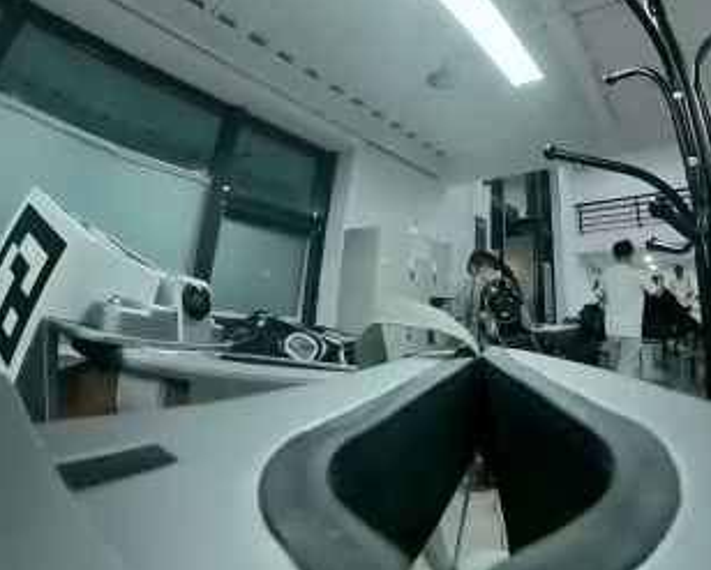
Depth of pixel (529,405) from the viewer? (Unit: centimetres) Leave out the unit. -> 8.6
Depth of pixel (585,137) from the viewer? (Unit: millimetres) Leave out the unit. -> 2339
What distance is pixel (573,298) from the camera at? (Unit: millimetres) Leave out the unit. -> 3869
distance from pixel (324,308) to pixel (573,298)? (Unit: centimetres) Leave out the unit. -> 304.4
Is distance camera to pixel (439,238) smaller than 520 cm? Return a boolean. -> True
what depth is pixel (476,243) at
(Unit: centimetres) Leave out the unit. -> 397.7
